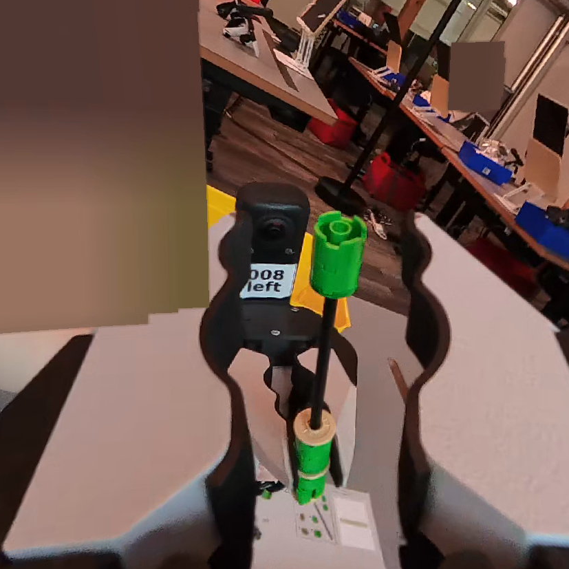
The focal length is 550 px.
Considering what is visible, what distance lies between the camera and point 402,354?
90.6cm

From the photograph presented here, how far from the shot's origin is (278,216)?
0.331 m

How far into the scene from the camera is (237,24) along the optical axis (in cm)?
201.0

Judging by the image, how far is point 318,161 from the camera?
14.370 feet

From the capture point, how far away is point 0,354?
0.473 meters

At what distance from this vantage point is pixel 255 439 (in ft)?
0.837

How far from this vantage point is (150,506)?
0.069 metres

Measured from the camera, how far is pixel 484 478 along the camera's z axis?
0.224ft

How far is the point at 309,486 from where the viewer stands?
244 mm
